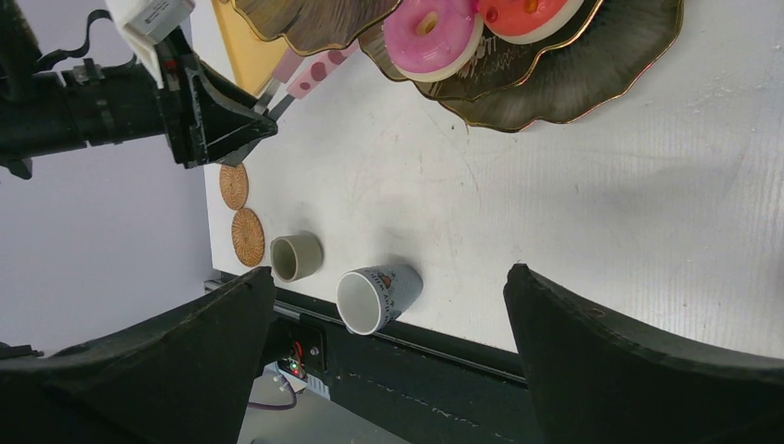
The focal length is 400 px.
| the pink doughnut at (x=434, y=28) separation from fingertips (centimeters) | 17.8 |
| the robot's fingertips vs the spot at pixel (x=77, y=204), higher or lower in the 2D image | lower |
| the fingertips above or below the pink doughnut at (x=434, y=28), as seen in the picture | below |
